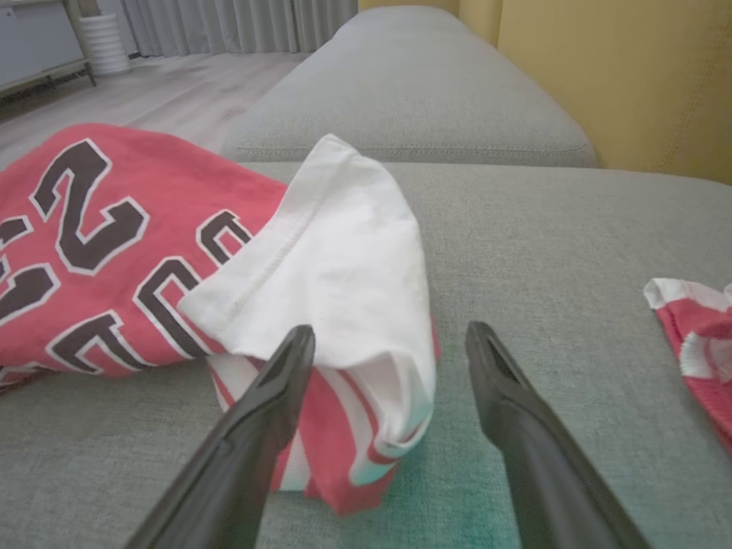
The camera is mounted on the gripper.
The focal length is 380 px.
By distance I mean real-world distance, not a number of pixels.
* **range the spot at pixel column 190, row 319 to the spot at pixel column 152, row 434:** 5 centimeters
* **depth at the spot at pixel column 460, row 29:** 138 centimeters
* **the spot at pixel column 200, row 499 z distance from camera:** 6 centimeters
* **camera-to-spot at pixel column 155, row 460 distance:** 13 centimeters
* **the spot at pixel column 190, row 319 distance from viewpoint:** 14 centimeters
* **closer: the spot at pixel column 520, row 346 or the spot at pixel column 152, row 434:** the spot at pixel column 152, row 434
